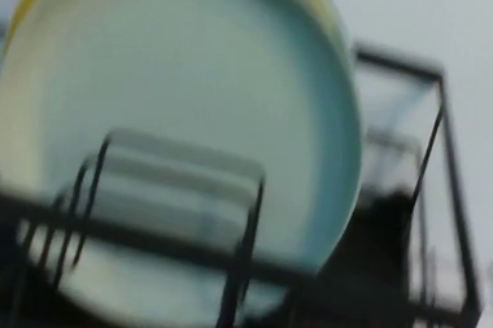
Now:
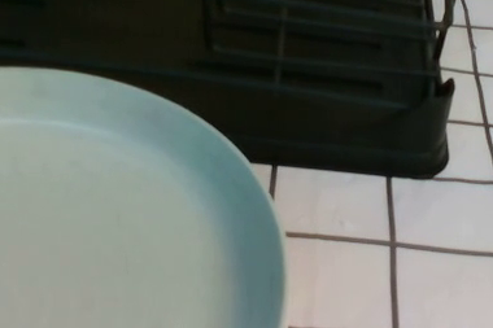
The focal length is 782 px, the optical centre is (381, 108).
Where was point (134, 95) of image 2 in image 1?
out of view
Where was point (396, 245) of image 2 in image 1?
out of view
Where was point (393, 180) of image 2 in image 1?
out of view
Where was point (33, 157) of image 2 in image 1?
out of view
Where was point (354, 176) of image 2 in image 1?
out of view
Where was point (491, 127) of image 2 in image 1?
out of view
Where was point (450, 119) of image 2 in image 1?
out of view
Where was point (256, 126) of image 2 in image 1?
out of view
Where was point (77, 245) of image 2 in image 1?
out of view
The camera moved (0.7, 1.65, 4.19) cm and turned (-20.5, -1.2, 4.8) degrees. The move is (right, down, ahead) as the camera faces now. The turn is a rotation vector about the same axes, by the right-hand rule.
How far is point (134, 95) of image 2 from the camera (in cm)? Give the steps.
Same point in image 1: out of view, so can't triangulate
Depth ≈ 30.5 cm
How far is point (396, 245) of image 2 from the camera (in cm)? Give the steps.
Same point in image 1: out of view, so can't triangulate
Depth ≈ 31.0 cm
